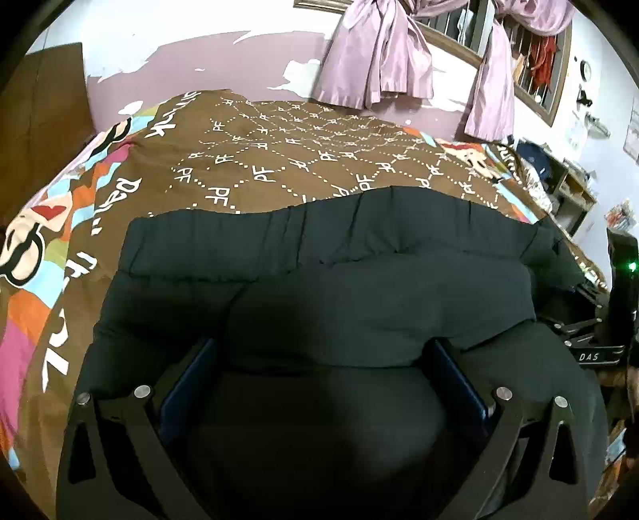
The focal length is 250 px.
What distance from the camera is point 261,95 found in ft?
2.433

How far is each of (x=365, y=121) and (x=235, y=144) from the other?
547 millimetres

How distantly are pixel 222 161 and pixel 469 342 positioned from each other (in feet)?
1.080

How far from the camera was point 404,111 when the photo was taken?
0.869 m

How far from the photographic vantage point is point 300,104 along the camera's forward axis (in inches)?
26.95

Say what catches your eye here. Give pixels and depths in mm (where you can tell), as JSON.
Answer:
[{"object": "brown patterned cover", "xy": [279, 159], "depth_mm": 310}, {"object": "large dark padded garment", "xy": [359, 280]}]

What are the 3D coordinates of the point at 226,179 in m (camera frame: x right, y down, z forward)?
(-0.110, -0.105, 0.255)

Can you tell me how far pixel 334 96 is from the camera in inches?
29.47

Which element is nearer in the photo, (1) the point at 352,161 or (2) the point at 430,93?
(1) the point at 352,161

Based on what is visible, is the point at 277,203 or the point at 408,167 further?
the point at 408,167

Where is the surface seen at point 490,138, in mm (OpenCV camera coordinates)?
(874, -674, 898)

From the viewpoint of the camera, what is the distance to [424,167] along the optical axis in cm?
39.9

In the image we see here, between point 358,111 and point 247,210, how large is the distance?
2.838 feet

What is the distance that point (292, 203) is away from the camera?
25.5 centimetres

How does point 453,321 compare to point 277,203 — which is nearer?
point 453,321

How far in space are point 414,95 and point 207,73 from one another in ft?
2.647

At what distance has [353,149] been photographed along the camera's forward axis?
454 mm

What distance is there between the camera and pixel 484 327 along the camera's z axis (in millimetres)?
123
